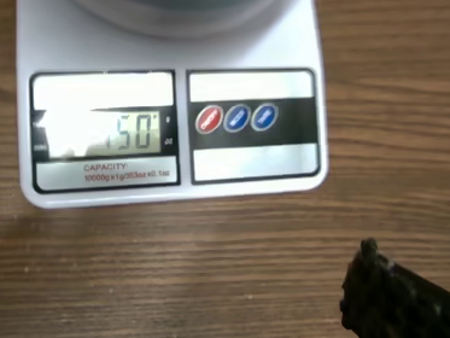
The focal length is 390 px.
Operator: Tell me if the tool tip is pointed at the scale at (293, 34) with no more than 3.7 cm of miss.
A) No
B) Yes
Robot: A) No
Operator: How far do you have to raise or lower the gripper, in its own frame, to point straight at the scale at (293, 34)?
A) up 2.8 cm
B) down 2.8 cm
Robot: A) up 2.8 cm
